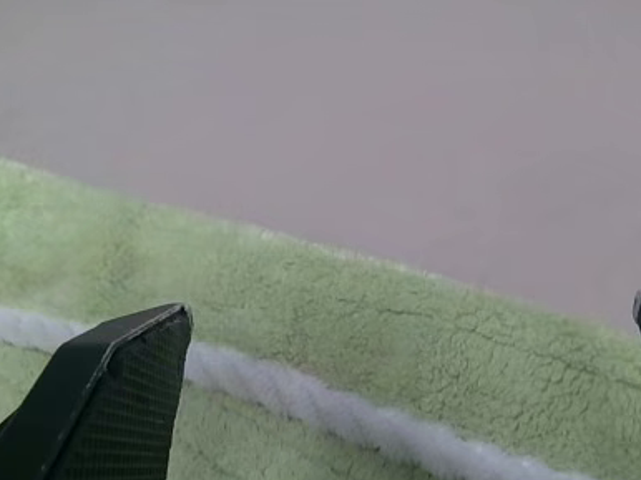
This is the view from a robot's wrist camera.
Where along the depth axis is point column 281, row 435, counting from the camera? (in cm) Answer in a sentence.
It's 14.4 cm away.
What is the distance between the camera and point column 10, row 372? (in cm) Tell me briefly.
Estimated at 17.9 cm.
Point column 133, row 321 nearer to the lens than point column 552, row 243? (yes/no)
Yes.
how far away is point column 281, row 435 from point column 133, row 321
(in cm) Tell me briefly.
Estimated: 6.5 cm.
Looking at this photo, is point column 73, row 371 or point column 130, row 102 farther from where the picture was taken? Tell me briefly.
Looks like point column 130, row 102.
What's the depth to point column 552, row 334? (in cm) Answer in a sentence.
Point column 552, row 334 sits about 14.6 cm away.
